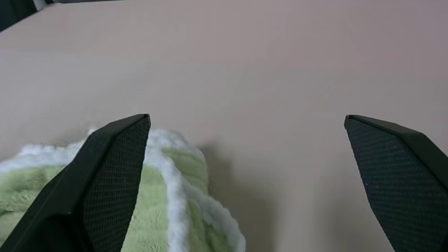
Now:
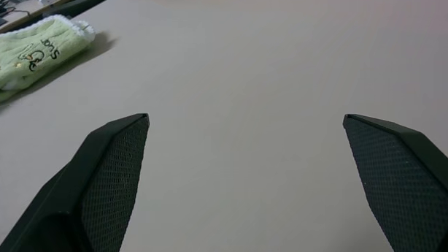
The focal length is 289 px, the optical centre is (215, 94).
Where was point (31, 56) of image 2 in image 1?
out of view
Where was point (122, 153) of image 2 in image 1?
on the gripper
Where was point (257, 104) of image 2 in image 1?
hidden
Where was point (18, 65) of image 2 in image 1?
out of view
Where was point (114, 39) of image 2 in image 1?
out of view
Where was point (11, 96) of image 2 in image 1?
out of view
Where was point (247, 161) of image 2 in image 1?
hidden
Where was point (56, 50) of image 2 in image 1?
out of view
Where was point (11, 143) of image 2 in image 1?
out of view
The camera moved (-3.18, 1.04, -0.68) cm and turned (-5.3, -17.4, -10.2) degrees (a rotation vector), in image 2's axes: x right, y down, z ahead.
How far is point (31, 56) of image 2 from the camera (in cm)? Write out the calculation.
Match in image 1: out of view, so can't triangulate
Depth ≈ 44.2 cm
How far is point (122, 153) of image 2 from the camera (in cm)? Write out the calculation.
Match in image 1: it moves with the camera, so can't triangulate
Depth ≈ 7.7 cm
